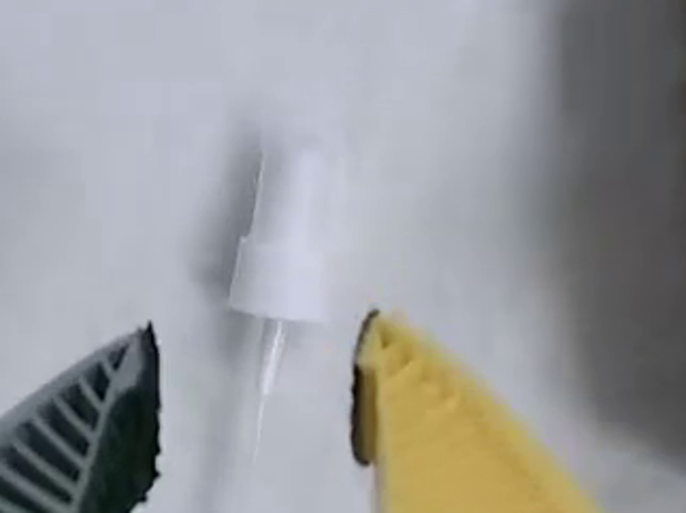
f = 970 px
the spot at pixel [499, 60] range from camera: 216 millimeters
the spot at pixel [418, 303] z distance from camera: 222 millimeters
the spot at pixel [670, 175] depth: 221 millimeters
estimated 3D distance, the spot at pixel [216, 41] to the spot at pixel [267, 32]: 12 millimeters
the spot at pixel [499, 60] to the spot at pixel [3, 365] straight line: 132 millimeters
